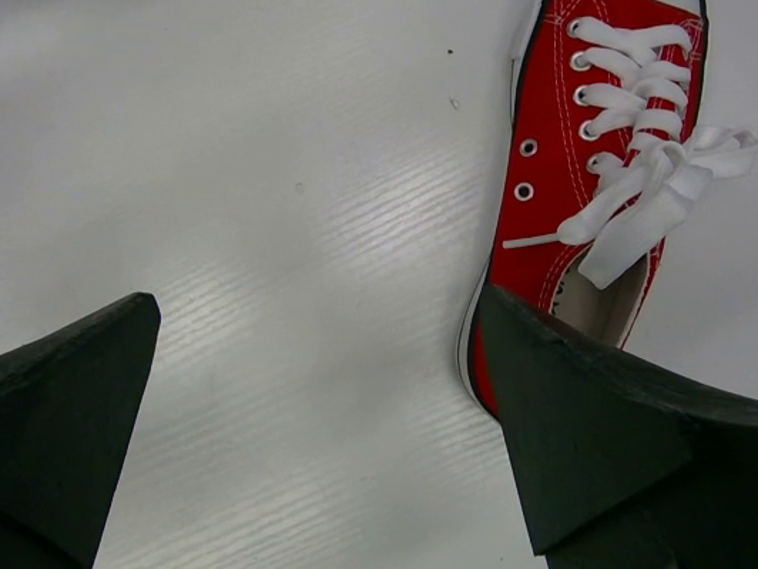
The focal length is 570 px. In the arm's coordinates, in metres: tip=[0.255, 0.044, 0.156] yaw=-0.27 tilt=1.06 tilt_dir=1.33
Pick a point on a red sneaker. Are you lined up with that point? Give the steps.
Red sneaker: at (610, 166)
Where the gripper would land if lowered straight down: (341, 320)
Error right in the image ~ 0.113 m
Error up in the image ~ 0.057 m
Image right, in the arm's axes = (cos(yaw), sin(yaw)) = (cos(-0.27), sin(-0.27)) = (0.964, -0.267)
Image up, in the arm's axes = (-sin(yaw), cos(yaw)) = (0.267, 0.964)
Move = error right * image right + error up * image up = 0.113 * (0.964, -0.267) + 0.057 * (0.267, 0.964) = (0.124, 0.025) m
Target = tip + move = (0.255, 0.044) + (0.124, 0.025) = (0.379, 0.069) m
Length of the move = sqrt(0.124**2 + 0.025**2) = 0.126 m
Lined up (within 0.02 m)? 0.126 >= 0.02, so no
